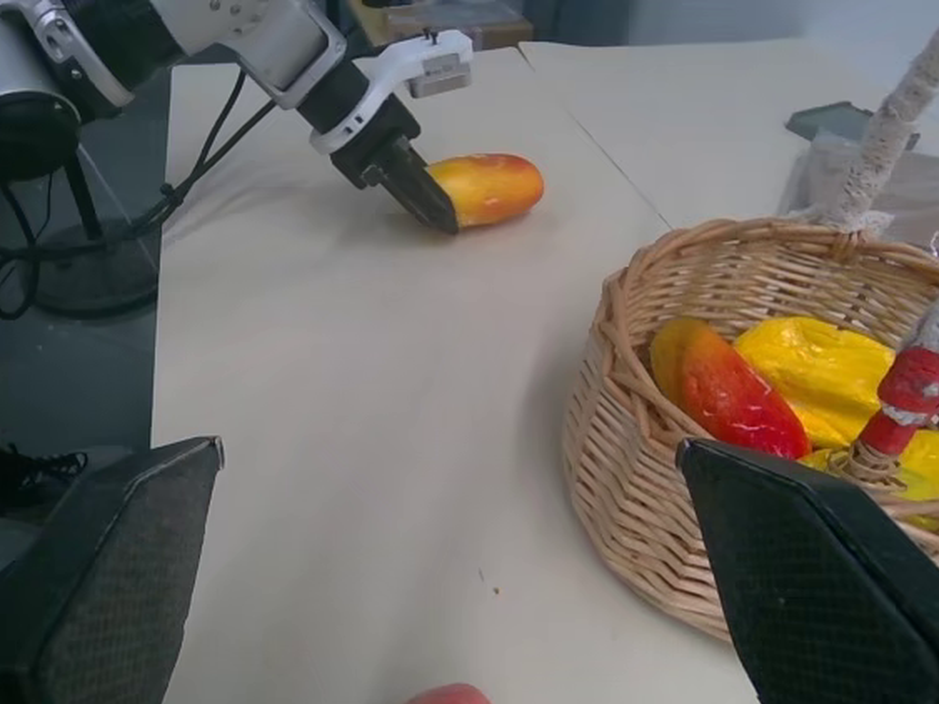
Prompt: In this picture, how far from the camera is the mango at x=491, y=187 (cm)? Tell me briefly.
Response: The mango at x=491, y=187 has a depth from the camera of 45.3 cm.

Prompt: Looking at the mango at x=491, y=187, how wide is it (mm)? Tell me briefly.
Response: The width across the mango at x=491, y=187 works out to 49 mm.

